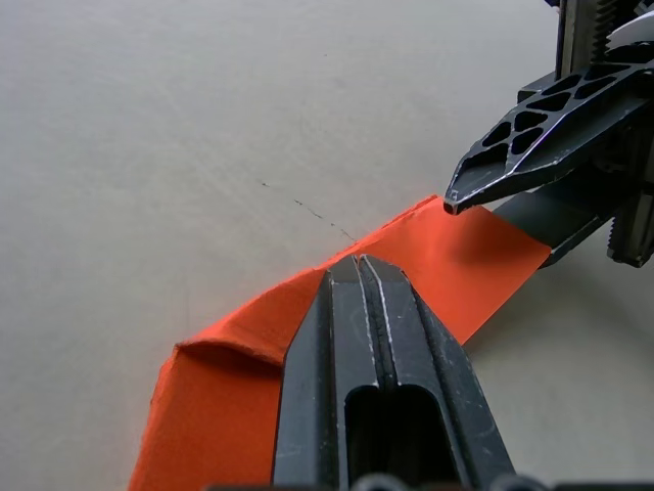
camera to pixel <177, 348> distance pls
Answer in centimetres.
8.6 centimetres
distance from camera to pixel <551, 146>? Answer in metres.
0.115 metres
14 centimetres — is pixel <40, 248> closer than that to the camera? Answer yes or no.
yes
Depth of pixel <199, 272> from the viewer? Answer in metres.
0.099 metres
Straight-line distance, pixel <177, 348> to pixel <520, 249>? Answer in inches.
4.3 inches
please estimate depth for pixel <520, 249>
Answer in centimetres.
13.4 centimetres
